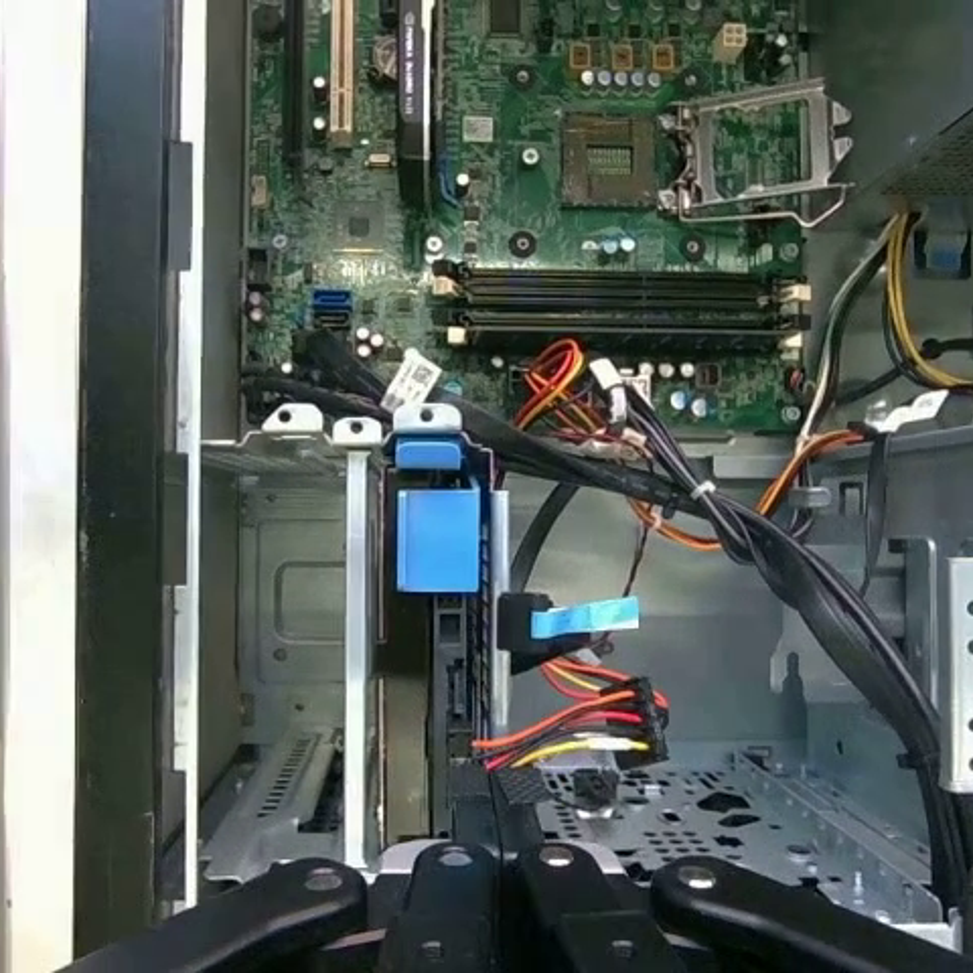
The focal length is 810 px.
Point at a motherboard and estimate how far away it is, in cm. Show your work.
Location: (491, 181)
Endpoints: (248, 200), (809, 218)
Size in pixels = sqrt((809 - 248)**2 + (218 - 200)**2) = 561 px
True size ~ 24.1 cm
Depth = focal length * true size / size in pixels = 810 * 24.1 / 561 = 34.8 cm
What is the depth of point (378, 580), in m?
0.213
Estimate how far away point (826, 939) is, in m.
0.097
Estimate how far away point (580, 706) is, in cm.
22.7
